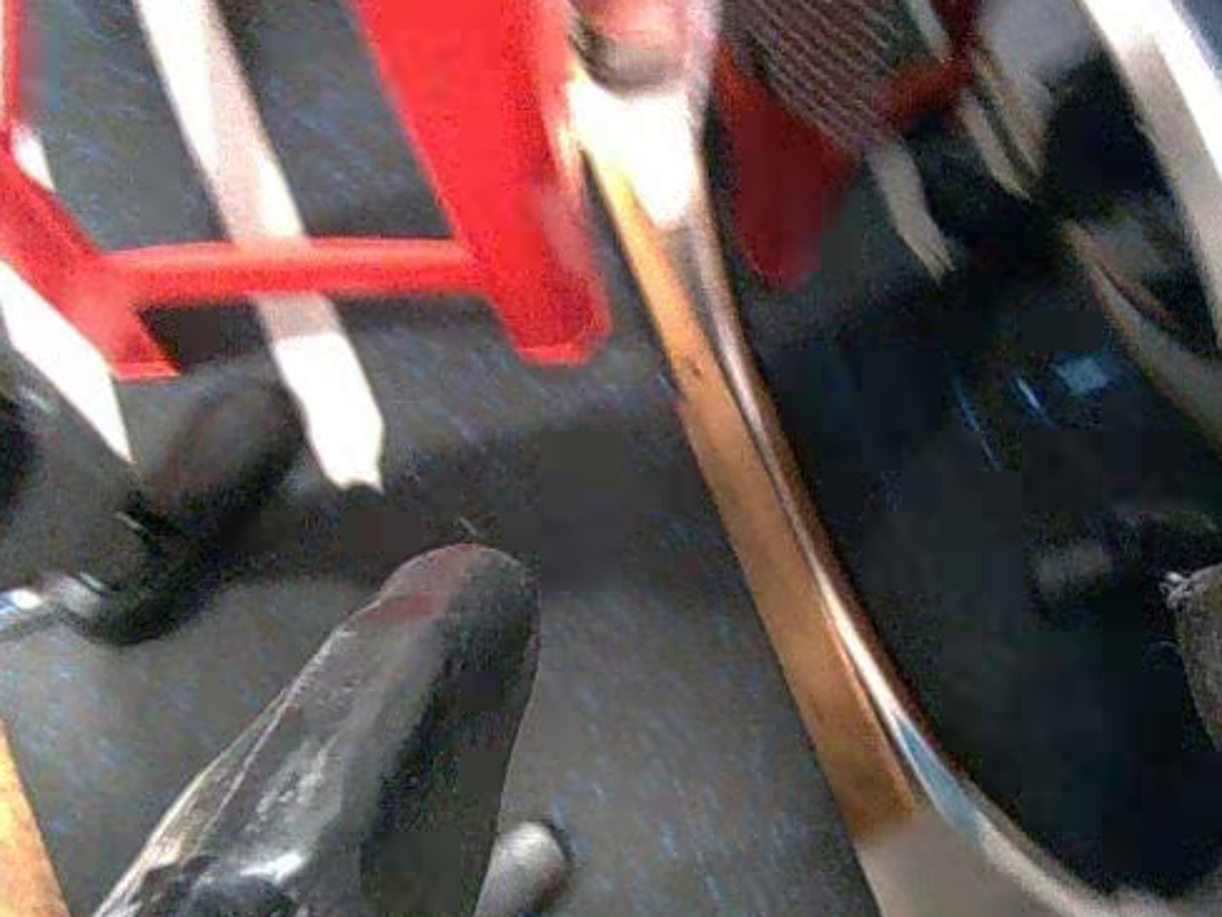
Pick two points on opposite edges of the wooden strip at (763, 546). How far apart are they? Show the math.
Physical span ≈ 53.4 cm
Opposite edges: (586, 146), (887, 824)
Span in the image = sqrt((887 - 586)^2 + (824 - 146)^2) = 742 px
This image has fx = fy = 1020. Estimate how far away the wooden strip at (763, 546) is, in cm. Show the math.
Depth = focal length * physical span / span in the image = 1020 * 53.4 / 742 = 73.4 cm
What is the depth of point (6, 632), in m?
0.657
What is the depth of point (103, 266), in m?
0.566
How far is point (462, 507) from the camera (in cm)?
67.7
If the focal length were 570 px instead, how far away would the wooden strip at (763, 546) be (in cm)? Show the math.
Depth = focal length * physical span / span in the image = 570 * 53.4 / 742 = 41.0 cm
